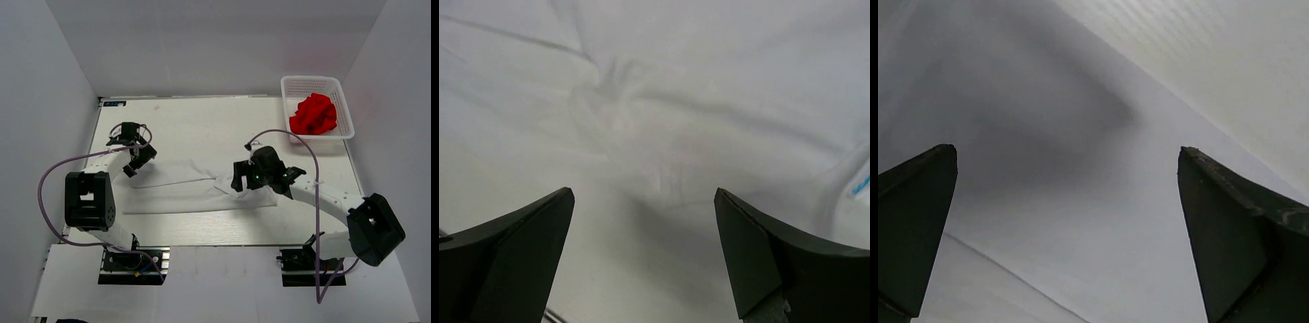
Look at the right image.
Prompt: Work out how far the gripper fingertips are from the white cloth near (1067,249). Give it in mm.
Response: 92

